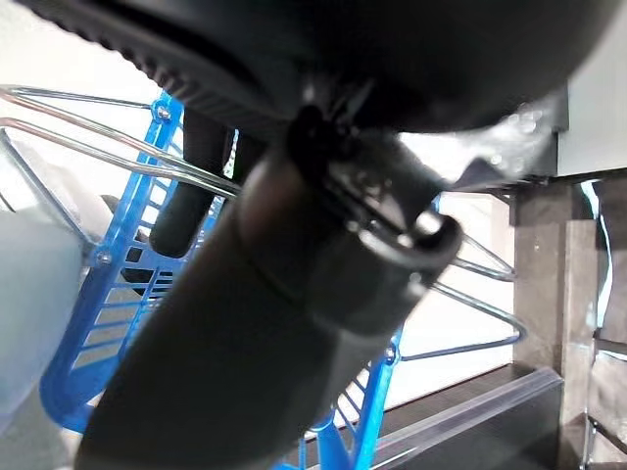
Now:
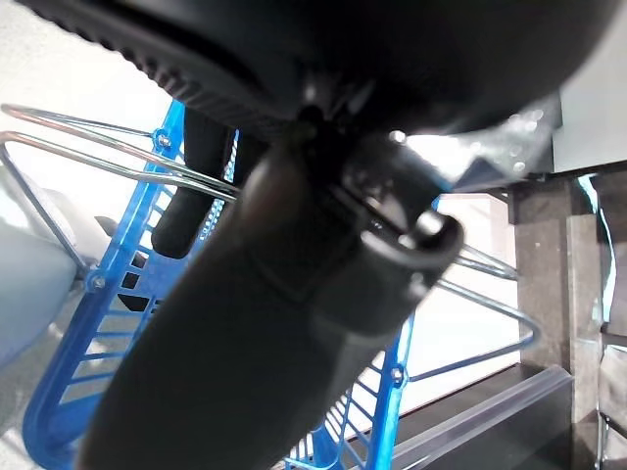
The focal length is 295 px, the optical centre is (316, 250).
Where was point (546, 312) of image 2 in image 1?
[540, 315]
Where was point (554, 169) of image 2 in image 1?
[558, 173]
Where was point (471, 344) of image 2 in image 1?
[465, 342]
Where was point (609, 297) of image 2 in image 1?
[604, 303]
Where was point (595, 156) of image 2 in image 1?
[598, 161]
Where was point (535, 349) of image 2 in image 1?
[527, 350]
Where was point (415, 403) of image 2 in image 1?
[403, 398]
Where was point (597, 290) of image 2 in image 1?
[592, 295]
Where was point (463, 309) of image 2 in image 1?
[459, 308]
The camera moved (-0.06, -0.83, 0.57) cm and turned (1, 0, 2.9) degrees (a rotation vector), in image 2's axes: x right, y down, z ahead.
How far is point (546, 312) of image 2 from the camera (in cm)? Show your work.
Match in image 1: (540, 315)
Lens distortion: small
Corrected for the turn = (540, 315) rotated by (-1, 0, -2.9) degrees = (544, 309)
Disparity in y = 309 - 312 = -3 px, too small to triangulate
Depth ≈ 88.9 cm
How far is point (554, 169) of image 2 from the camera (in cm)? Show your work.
Match in image 1: (558, 173)
Lens distortion: small
Corrected for the turn = (558, 173) rotated by (-1, 0, -2.9) degrees = (553, 166)
Disparity in y = 166 - 169 = -3 px, too small to triangulate
Depth ≈ 78.6 cm
